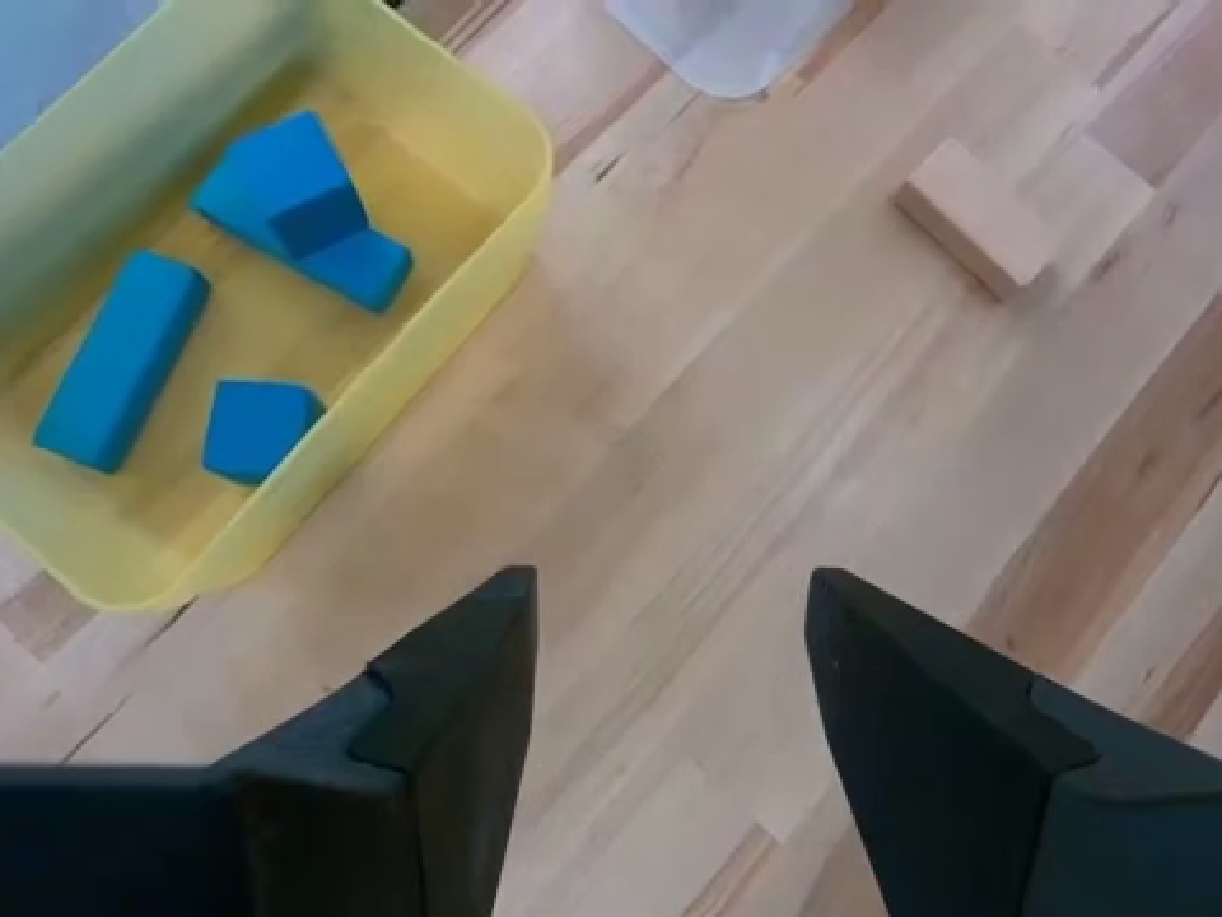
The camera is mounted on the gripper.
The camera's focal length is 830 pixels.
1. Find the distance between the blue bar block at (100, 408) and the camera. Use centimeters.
27 cm
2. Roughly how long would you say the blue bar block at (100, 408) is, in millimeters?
74 mm
